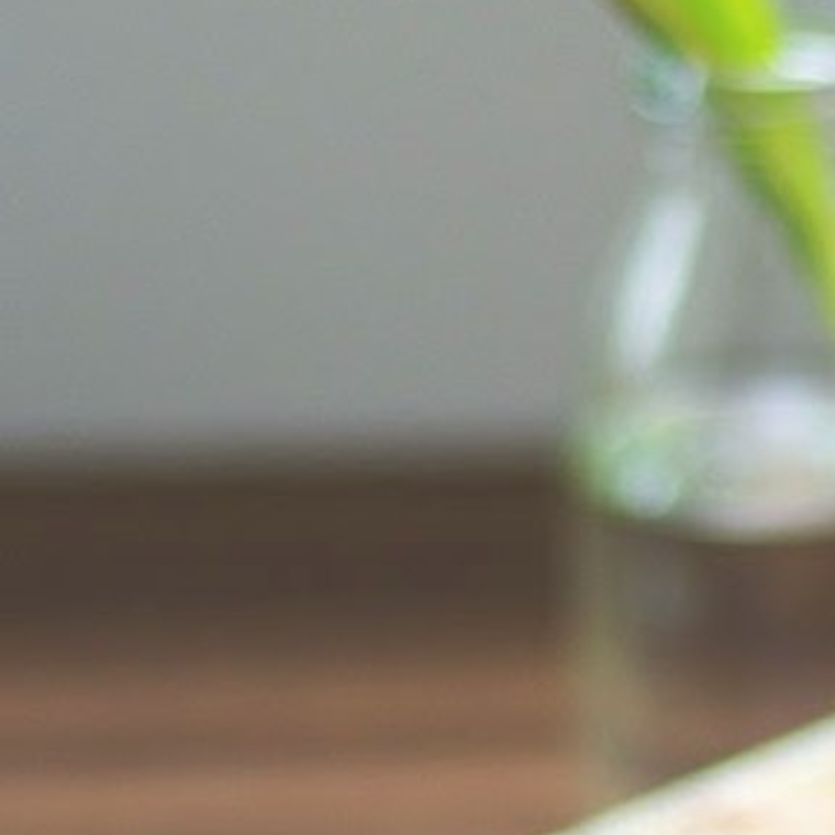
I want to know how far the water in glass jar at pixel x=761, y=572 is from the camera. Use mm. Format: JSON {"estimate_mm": 995}
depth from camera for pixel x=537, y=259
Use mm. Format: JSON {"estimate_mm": 1222}
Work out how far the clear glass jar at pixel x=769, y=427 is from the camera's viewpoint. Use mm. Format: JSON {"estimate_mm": 1007}
